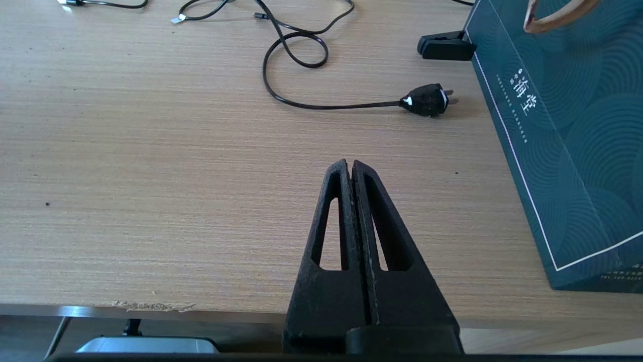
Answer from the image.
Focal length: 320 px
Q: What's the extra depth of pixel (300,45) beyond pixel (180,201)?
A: approximately 11.6 centimeters
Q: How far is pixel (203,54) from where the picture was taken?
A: approximately 36.7 centimeters
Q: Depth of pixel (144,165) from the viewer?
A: approximately 28.3 centimeters
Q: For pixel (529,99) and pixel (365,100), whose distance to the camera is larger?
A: pixel (365,100)
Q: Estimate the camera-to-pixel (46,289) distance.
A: approximately 22.4 centimeters
